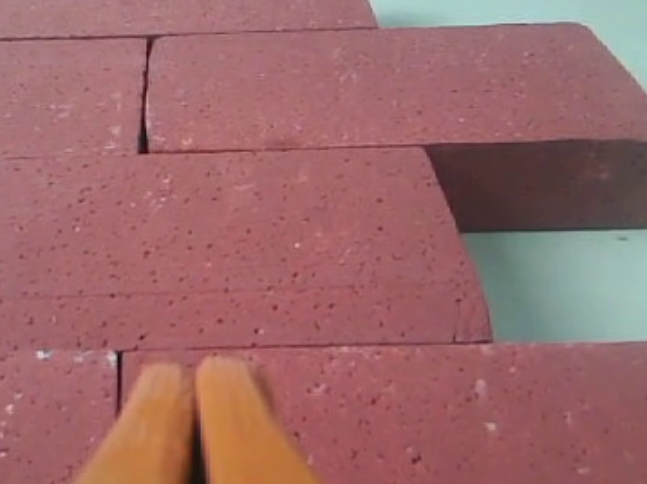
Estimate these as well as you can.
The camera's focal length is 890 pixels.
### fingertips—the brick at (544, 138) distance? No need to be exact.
~13 in

